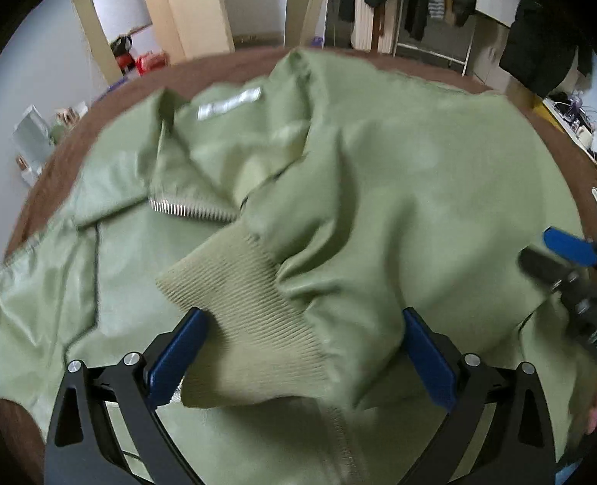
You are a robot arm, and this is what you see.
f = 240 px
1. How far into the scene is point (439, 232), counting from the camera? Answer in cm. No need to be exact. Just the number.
11
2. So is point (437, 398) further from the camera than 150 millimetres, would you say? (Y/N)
N
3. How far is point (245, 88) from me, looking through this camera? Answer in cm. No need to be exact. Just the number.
21
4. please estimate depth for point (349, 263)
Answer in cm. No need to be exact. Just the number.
10
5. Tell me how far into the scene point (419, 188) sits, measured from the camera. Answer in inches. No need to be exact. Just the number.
5
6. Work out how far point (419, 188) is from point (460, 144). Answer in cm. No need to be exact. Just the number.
5
